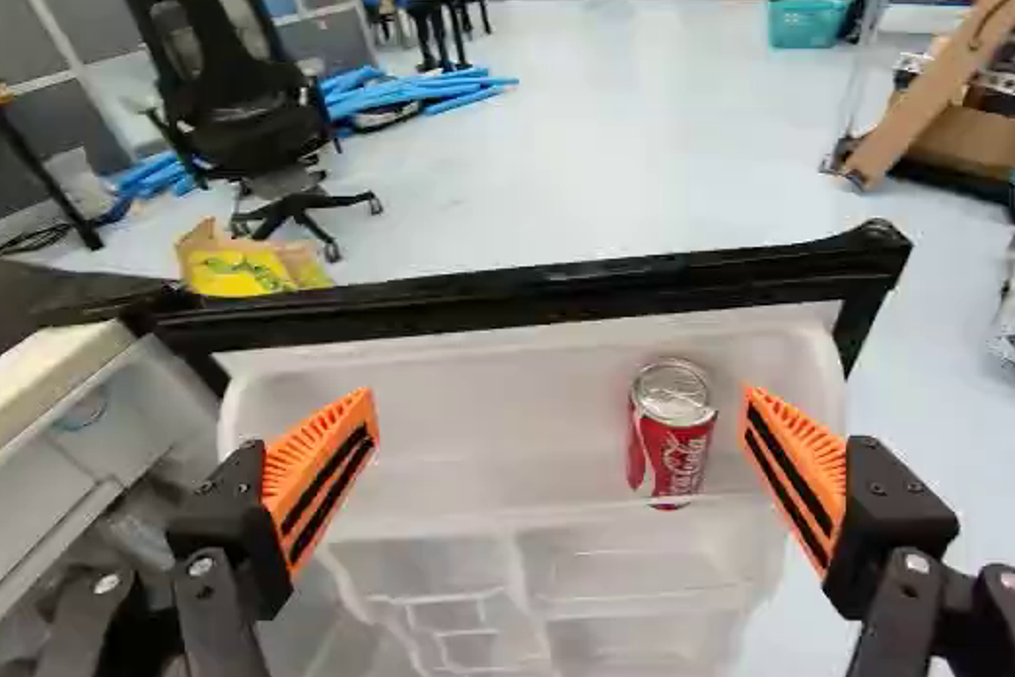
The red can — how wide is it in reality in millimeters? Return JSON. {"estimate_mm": 48}
